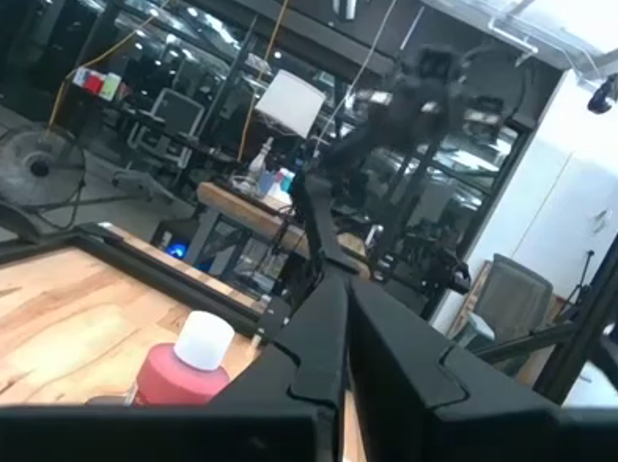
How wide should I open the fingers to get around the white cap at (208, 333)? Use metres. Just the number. 0.026
